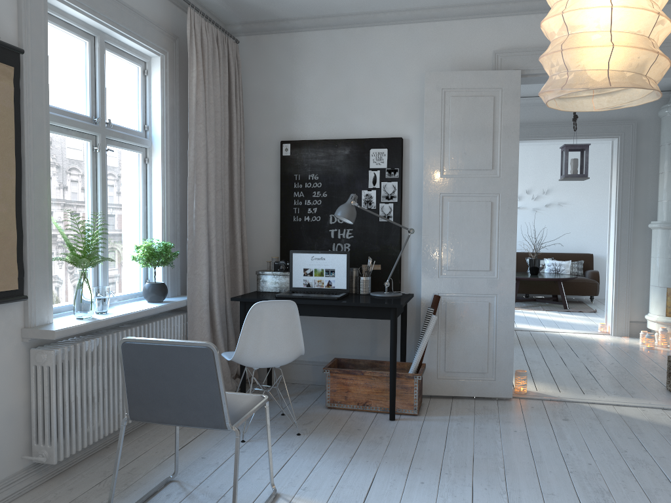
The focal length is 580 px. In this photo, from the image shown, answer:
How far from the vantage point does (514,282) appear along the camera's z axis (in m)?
4.14

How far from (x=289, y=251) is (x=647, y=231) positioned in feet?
14.9

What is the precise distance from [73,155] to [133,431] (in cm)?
165

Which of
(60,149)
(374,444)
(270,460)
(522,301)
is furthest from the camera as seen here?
(522,301)

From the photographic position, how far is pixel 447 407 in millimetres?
4035

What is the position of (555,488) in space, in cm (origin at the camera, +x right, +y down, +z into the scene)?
(105, 108, 277)

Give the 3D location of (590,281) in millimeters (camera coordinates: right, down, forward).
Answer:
(4274, 332, 9755)

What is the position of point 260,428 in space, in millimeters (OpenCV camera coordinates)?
(-460, 1021, 3562)

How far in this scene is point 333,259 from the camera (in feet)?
13.5

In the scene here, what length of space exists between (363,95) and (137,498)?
10.3 feet

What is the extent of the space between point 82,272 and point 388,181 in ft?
7.44

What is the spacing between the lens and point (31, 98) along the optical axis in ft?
8.85

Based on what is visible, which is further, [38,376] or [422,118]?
[422,118]

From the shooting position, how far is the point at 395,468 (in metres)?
2.98

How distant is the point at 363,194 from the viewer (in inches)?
173

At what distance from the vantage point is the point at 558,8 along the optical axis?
5.21 ft

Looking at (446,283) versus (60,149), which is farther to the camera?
(446,283)

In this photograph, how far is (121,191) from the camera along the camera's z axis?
3.63 meters

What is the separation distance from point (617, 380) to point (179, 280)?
3.60 metres

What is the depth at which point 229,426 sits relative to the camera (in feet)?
7.44

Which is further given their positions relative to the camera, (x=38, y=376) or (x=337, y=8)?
(x=337, y=8)

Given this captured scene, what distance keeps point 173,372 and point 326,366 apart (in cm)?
186

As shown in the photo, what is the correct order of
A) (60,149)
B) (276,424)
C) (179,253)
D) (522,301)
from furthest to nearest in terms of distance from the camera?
(522,301) > (179,253) > (276,424) > (60,149)
